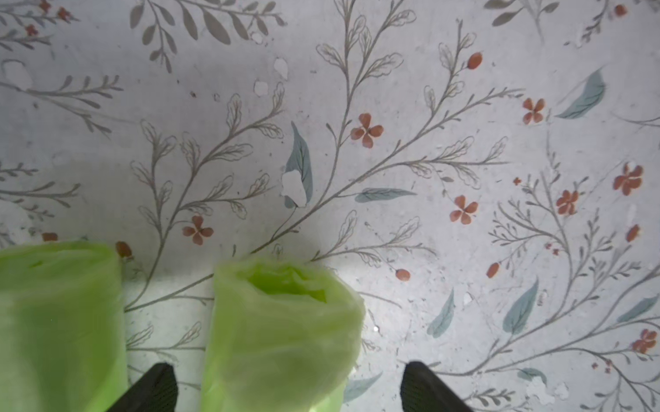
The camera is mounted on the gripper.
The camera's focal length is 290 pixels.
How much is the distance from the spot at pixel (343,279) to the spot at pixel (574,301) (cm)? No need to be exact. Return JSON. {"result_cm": 13}
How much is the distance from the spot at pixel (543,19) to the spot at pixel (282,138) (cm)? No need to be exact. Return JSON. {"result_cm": 13}
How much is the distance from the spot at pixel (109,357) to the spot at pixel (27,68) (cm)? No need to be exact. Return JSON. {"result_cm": 11}
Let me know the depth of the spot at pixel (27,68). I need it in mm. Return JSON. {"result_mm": 101}
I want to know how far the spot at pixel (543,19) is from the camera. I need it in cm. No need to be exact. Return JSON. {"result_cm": 15}
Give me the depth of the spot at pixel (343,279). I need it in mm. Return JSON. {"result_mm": 142}
